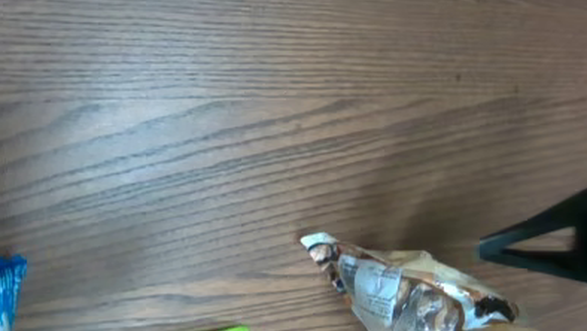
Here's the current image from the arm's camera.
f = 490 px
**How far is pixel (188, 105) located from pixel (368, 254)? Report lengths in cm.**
16.3 centimeters

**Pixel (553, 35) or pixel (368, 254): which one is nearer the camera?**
pixel (368, 254)

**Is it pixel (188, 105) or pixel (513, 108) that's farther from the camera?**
pixel (513, 108)

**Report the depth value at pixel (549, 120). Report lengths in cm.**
47.2 centimeters

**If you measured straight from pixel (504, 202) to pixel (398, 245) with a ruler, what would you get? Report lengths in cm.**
11.9 centimeters

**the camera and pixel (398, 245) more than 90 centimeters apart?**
nope

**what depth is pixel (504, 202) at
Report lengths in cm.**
44.7 centimeters

